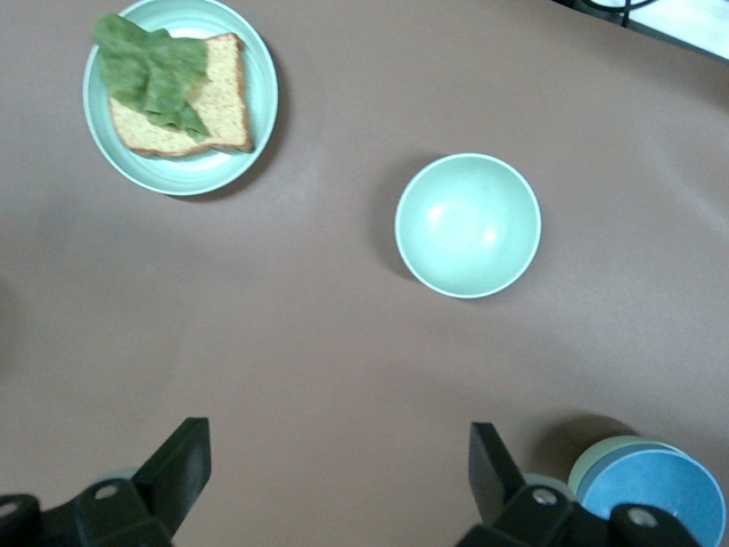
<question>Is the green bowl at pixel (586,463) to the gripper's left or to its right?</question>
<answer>Right</answer>
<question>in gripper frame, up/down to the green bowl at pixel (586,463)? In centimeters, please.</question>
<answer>14.7cm down</answer>
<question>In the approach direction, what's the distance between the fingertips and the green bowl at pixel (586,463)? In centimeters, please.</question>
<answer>26.4cm</answer>
